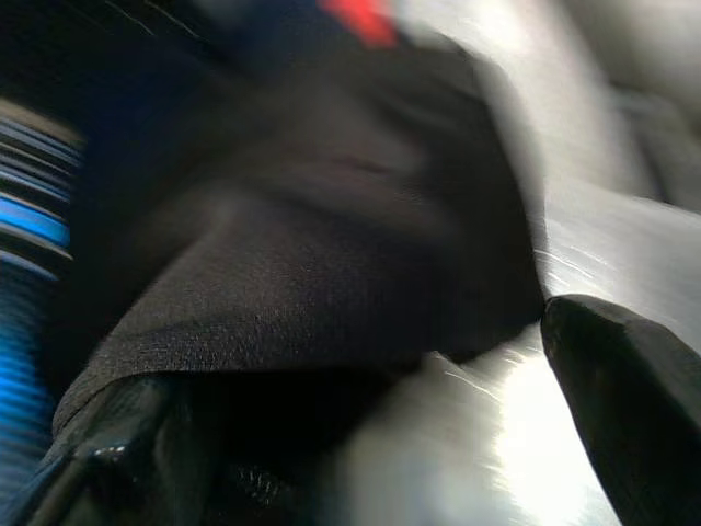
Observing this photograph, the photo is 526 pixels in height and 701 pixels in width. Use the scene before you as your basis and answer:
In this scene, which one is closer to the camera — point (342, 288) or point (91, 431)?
point (91, 431)

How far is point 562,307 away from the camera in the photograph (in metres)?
0.094

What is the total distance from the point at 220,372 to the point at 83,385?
0.020 meters

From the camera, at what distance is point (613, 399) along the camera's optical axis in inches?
2.83

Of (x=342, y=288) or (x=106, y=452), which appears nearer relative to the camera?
(x=106, y=452)

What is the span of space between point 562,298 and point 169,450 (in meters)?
0.082

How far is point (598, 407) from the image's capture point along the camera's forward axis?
76 mm

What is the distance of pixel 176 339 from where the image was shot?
0.068 meters

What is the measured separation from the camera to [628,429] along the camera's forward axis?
0.224ft

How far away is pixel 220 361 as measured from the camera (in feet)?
0.225

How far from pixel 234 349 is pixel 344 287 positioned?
0.85 inches

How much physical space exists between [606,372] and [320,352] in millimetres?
48

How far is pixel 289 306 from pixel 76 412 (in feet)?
0.111

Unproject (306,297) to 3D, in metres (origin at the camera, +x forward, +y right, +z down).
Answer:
(0.075, -0.008, 0.006)

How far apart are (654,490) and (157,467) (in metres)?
0.070

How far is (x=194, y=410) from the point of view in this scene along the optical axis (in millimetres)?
67

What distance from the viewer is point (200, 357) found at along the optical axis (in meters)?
0.067

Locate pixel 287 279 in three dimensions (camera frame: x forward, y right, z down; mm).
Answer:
(76, -12, 3)

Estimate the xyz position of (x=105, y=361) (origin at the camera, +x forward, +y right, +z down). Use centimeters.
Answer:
(6.7, -3.8, 1.5)

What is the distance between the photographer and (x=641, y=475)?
6.6 cm
